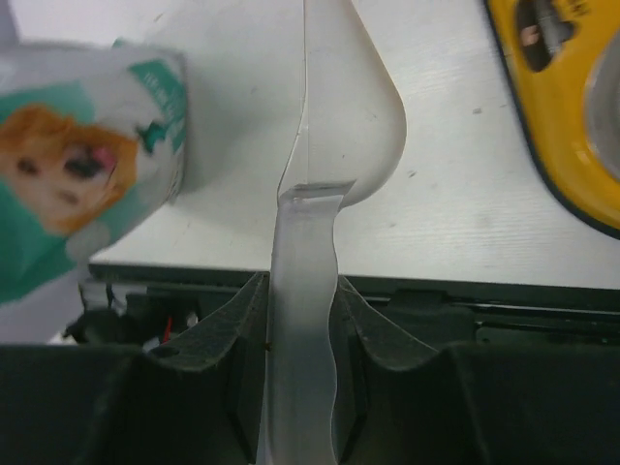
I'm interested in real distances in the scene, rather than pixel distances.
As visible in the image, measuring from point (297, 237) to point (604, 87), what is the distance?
23.7cm

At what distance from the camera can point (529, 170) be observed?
30.8cm

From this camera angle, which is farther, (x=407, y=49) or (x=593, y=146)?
(x=407, y=49)

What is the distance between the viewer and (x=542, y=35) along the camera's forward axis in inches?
9.63

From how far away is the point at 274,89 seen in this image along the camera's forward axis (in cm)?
41.8

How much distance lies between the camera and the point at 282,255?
13.1 cm

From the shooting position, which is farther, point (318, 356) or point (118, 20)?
point (118, 20)

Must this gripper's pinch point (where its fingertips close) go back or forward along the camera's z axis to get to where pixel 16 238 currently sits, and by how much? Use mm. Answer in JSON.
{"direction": "forward", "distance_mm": 119}

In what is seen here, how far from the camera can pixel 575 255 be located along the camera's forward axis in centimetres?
30.6

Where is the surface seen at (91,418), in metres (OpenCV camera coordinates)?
(-0.017, 0.015, 0.030)

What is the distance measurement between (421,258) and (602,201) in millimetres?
157

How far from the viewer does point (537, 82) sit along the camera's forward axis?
259mm

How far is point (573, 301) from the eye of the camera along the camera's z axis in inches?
12.41

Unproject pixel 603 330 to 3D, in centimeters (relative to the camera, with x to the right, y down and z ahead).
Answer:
(23.9, 8.1, 30.5)

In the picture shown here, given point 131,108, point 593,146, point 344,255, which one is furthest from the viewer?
point 344,255

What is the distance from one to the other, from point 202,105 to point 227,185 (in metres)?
0.10

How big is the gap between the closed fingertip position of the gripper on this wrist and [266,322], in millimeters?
30

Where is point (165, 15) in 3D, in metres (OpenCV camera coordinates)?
(-0.180, -0.272, 0.475)

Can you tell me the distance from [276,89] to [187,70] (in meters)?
0.14

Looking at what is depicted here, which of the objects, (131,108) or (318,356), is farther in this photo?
(131,108)

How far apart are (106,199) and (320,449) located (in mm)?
308

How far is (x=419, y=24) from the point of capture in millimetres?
322

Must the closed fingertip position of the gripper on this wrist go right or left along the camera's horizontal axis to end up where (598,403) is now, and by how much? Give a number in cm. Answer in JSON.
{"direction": "right", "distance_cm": 2.6}

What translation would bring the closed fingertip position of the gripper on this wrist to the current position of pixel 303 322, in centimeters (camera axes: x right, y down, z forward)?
(0.2, 1.1, -2.3)

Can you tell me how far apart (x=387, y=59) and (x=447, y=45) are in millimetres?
53

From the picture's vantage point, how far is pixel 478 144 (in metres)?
0.32

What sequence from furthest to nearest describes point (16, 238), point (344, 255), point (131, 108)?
1. point (344, 255)
2. point (131, 108)
3. point (16, 238)
